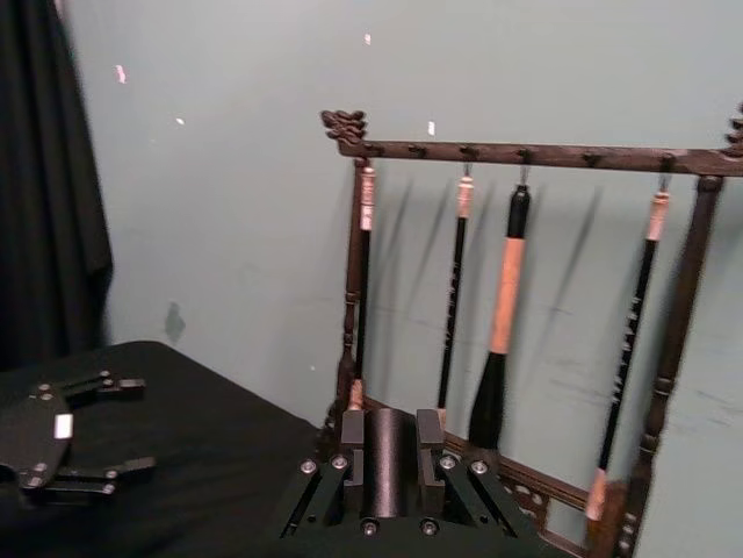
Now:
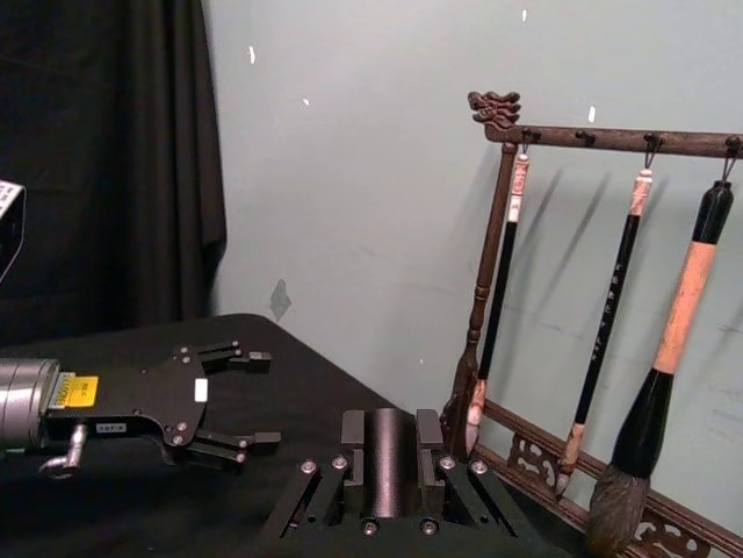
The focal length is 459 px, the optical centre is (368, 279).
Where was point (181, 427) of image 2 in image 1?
[40, 467]
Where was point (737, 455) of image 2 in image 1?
[570, 415]
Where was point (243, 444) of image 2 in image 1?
[111, 475]
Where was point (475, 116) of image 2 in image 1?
[328, 133]
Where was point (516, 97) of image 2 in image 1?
[361, 114]
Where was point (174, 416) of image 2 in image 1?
[31, 458]
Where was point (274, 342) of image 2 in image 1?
[169, 366]
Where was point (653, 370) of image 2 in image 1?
[490, 352]
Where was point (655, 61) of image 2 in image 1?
[475, 80]
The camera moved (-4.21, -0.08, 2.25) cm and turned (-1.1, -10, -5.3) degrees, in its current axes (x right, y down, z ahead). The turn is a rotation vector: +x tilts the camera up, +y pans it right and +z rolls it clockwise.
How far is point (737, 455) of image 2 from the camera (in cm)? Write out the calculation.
In image 1: (570, 415)
Lens distortion: small
Without the rotation = (570, 415) rotated by (1.1, 10, 5.3) degrees = (658, 442)
Parallax in x = 658 - 737 = -79 px
Pixels from centre = 658 - 368 = 290 px
Depth = (focal length * move right - pixels from centre * move ahead) / parallax = (459 * (-4.21) - 290 * 2.25) / (-79) = (-1932.39 - 652.5) / (-79) = -2584.89 / (-79) = 32.7 cm
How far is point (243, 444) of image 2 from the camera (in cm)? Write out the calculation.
In image 1: (111, 475)
Lens distortion: small
Without the rotation = (111, 475) rotated by (1.1, 10, 5.3) degrees = (194, 431)
Parallax in x = 194 - 243 = -49 px
Pixels from centre = 194 - 368 = -174 px
Depth = (focal length * move right - pixels from centre * move ahead) / parallax = (459 * (-4.21) - (-174) * 2.25) / (-49) = (-1932.39 - (-391.5)) / (-49) = -1540.89 / (-49) = 31.4 cm
